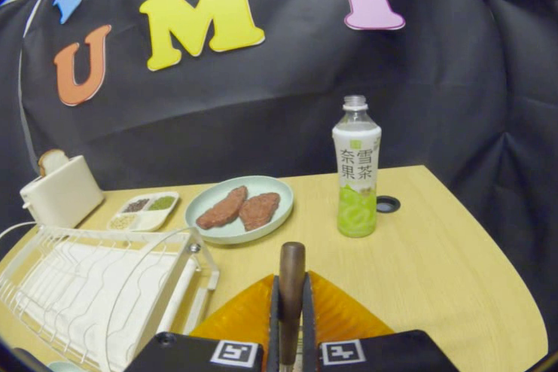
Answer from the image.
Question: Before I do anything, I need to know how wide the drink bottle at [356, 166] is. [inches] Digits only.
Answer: 2

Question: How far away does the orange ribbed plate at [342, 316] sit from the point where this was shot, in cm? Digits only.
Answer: 9

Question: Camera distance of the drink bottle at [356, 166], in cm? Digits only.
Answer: 27

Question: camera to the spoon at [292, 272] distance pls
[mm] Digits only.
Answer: 125

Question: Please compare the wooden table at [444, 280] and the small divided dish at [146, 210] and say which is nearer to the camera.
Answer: wooden table

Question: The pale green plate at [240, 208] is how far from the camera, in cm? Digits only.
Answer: 41

